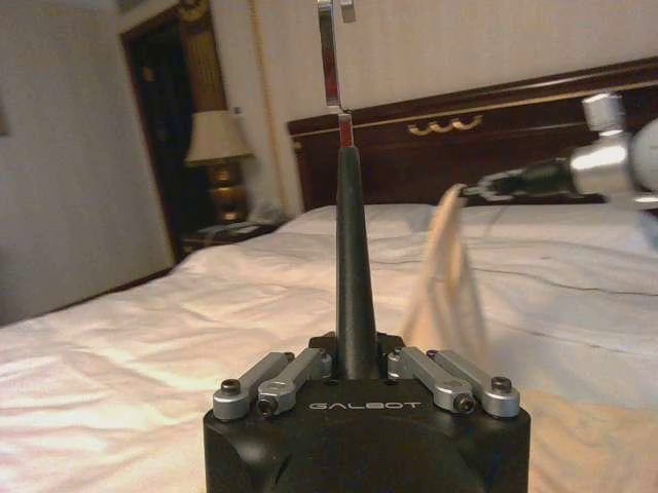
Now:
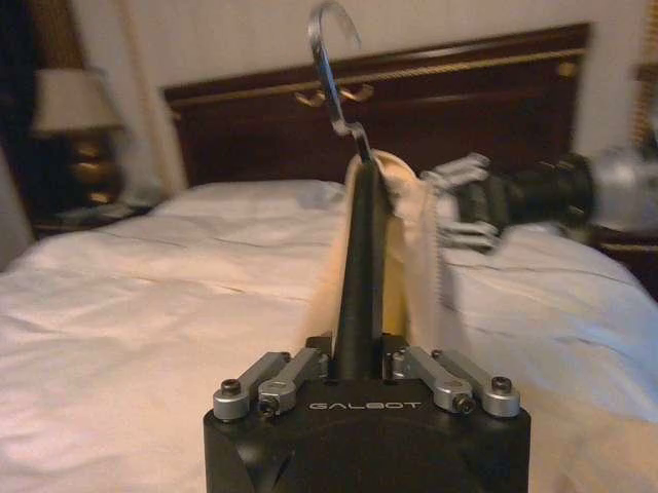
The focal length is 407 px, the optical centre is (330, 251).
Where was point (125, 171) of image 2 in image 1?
[252, 194]
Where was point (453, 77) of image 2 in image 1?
[568, 105]
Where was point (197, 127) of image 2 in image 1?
[317, 156]
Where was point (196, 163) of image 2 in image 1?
[312, 187]
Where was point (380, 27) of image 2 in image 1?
[493, 61]
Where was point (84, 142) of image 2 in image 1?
[222, 170]
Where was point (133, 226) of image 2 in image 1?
[265, 241]
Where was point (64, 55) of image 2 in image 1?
[212, 100]
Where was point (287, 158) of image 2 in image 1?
[397, 184]
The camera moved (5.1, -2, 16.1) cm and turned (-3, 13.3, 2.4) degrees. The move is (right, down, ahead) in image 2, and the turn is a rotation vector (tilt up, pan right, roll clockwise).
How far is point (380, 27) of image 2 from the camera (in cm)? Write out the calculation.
Same point in image 1: (493, 61)
Lens distortion: small
Corrected for the turn = (493, 61) rotated by (3, -13.3, -2.4) degrees = (386, 42)
Shift in y = 42 - 27 = 15 px
Pixels from centre = 42 - 251 = -209 px
Depth = (focal length * move down - pixels from centre * move ahead) / shift = (407 * (-2) - (-209) * 16.1) / 15 = (-814 - (-3364.9)) / 15 = 2550.9 / 15 = 170.1 cm
